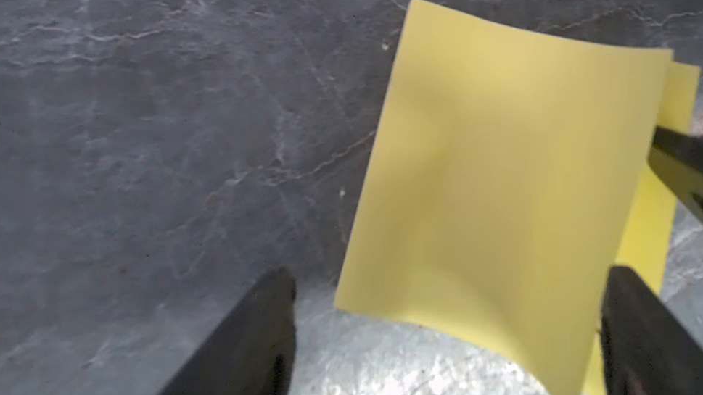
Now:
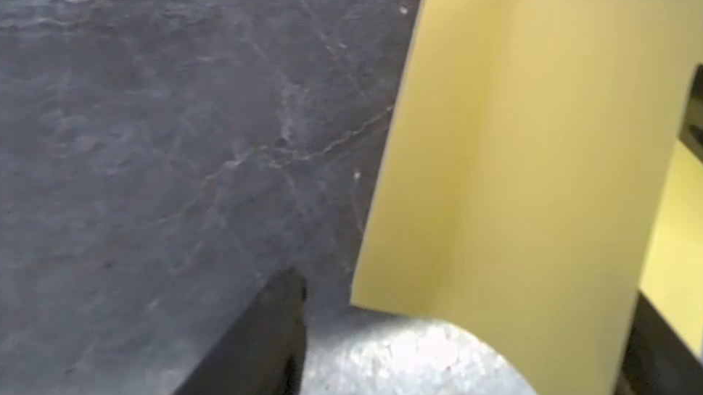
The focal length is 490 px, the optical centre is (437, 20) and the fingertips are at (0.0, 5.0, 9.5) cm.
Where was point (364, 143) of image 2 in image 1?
[348, 164]
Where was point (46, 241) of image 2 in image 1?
[70, 249]
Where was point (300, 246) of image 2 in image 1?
[291, 256]
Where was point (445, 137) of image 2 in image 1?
[420, 163]
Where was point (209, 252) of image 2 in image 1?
[210, 260]
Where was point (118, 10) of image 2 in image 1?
[139, 47]
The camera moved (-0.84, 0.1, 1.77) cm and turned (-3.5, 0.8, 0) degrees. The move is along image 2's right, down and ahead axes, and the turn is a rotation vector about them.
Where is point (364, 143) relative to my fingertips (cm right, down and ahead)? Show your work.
In image 1: (348, 164)
Lens distortion: small
Without the rotation = (348, 164) rotated by (3.5, -0.8, 0) degrees = (342, 132)
Shift in x = 342 − 364 = -22 px
Pixels from centre = 342 − 437 = -95 px
Depth = (focal length × move right − pixels from centre × move ahead) / shift = (490 × (-0.84) − (-95) × 1.77) / (-22) = (-411.6 − (-168.15)) / (-22) = -243.45 / (-22) = 11.1 cm
Right of the camera ≈ -1.7 cm
Down from the camera ≈ 2.6 cm
From the fingertips = (right, down, depth) − fingertips = (-1.7, 2.6, 11.1) − (0.0, 5.0, 9.5) = (-1.7, -2.4, 1.6) cm
Would closing now pinch that exact spot? no
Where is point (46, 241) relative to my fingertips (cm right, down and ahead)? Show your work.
In image 1: (70, 249)
Lens distortion: small, but non-square pixels can throw off triangulation
Estimated depth ≈ 10.5 cm
Right of the camera ≈ -8.4 cm
Down from the camera ≈ 4.5 cm
From the fingertips = (right, down, depth) − fingertips = (-8.4, 4.5, 10.5) − (0.0, 5.0, 9.5) = (-8.4, -0.5, 1.0) cm
Would closing now pinch that exact spot? no
